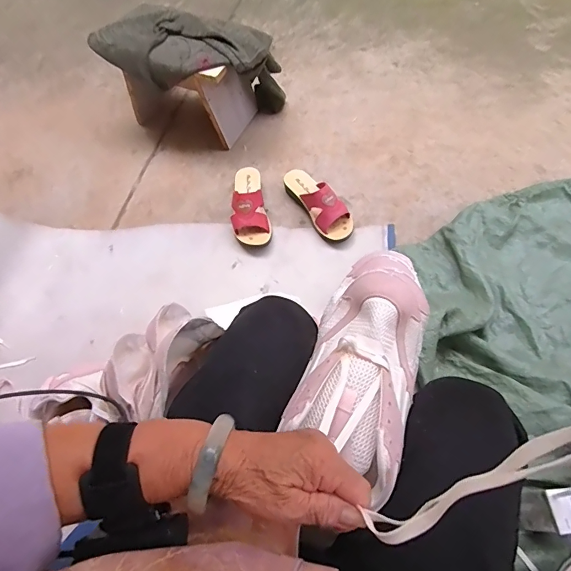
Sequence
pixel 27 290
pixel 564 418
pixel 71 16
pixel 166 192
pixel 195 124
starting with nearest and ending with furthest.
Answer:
pixel 564 418 < pixel 27 290 < pixel 166 192 < pixel 195 124 < pixel 71 16

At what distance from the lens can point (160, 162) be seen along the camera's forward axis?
3.685 ft

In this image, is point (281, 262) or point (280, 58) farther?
point (280, 58)

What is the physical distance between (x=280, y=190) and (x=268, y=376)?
2.340 feet

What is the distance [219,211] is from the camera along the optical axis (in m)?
1.033

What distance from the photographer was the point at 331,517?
27.2cm

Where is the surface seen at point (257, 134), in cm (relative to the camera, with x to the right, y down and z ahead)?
(-7.8, -41.7, 115.1)

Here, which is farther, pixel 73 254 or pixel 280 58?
pixel 280 58

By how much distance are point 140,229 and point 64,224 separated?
0.206 meters

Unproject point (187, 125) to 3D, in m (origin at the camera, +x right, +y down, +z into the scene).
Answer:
(-0.280, -0.457, 1.194)

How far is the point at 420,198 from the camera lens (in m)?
1.018

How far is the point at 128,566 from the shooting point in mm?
240

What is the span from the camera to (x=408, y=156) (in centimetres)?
108.6

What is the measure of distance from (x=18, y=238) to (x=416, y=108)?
1.088m

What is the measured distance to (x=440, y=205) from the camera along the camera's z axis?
1009mm

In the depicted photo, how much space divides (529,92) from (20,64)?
158.3 cm

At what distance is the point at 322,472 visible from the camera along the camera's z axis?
0.890 feet

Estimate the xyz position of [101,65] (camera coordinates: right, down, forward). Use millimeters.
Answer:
(-573, -685, 1301)

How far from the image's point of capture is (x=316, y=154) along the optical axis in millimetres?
1100

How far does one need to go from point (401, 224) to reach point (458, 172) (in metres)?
0.246

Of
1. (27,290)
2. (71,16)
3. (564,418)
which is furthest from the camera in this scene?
(71,16)

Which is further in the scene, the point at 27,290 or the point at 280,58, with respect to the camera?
the point at 280,58

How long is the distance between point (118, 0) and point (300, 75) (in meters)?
0.789
